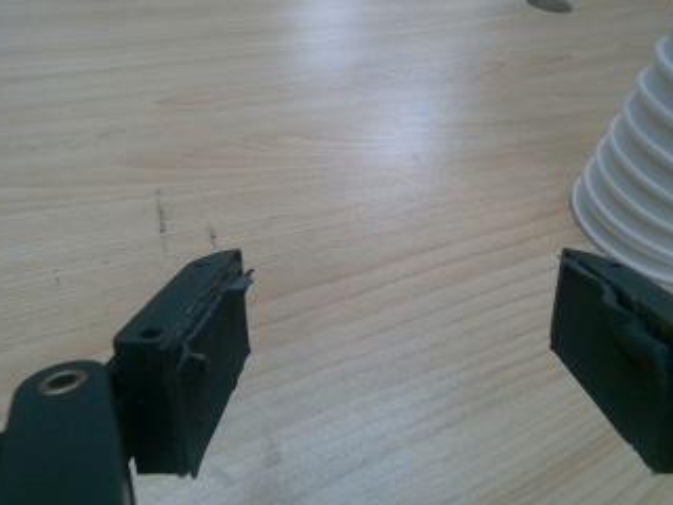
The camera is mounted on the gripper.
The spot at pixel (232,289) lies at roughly 9 centimeters from the camera.
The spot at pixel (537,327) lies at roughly 19 centimeters from the camera.
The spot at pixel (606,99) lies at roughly 33 centimeters from the camera.
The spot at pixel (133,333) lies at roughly 7 centimeters from the camera.
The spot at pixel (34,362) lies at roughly 16 centimeters from the camera.
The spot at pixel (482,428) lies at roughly 16 centimeters from the camera.
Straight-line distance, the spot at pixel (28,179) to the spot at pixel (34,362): 10 centimeters.
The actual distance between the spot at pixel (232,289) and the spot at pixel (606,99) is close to 35 centimeters.
